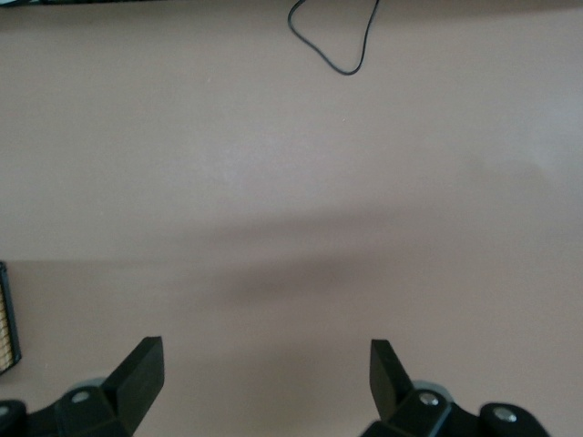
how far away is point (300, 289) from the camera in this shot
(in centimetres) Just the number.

56

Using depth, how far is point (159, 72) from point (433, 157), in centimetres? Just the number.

44

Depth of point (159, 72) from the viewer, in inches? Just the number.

20

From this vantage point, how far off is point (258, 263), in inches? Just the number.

22

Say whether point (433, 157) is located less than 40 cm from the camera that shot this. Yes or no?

no

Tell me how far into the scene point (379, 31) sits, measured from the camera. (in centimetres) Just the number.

54

